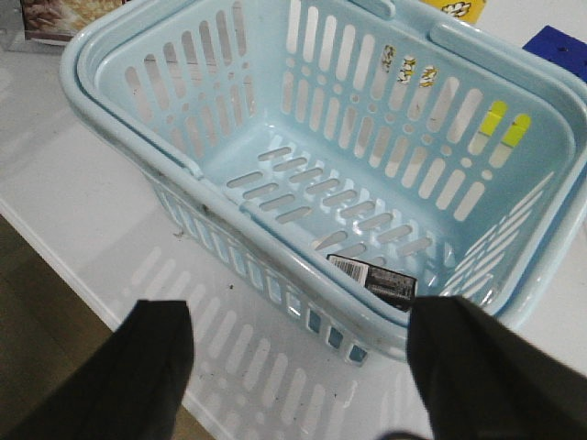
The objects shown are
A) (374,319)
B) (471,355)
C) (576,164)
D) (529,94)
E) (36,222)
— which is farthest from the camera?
(36,222)

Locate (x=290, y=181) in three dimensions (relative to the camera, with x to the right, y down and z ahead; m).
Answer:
(0.000, -0.029, 0.469)

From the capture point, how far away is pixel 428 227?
44.2 centimetres

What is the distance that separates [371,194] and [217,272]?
172 mm

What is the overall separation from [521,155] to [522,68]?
0.064 m

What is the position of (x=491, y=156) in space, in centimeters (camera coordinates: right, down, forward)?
(15.7, -4.2, 35.7)

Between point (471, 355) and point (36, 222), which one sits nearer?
point (471, 355)

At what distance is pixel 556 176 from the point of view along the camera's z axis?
0.279 m

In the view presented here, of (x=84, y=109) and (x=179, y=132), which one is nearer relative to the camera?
(x=84, y=109)

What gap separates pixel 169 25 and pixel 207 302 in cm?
22.8

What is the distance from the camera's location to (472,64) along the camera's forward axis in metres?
0.326

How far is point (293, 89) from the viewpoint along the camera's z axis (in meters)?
0.456

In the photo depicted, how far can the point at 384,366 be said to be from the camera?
0.376m

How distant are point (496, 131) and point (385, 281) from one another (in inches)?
5.54

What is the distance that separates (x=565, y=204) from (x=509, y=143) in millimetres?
105

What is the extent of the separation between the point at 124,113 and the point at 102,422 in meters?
0.228

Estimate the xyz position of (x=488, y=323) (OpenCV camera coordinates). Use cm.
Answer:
(4.1, 2.3, 9.4)

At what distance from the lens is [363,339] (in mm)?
210

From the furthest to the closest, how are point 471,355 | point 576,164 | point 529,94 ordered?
1. point 529,94
2. point 576,164
3. point 471,355

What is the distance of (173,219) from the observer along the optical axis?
1.370 feet

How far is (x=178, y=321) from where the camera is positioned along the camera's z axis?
0.330 feet

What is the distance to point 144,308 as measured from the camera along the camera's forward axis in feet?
0.346
